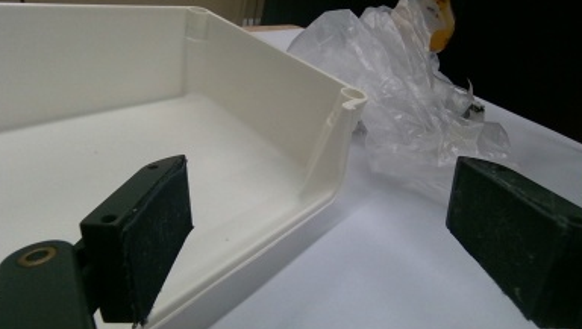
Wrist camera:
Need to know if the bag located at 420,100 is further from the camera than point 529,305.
Yes
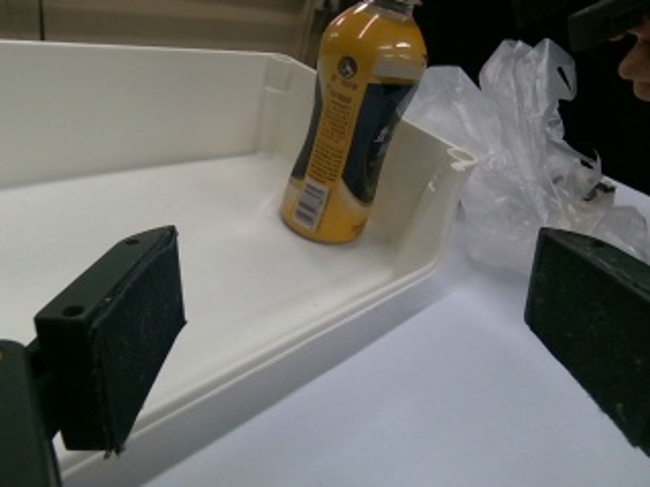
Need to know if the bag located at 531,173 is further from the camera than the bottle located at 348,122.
Yes
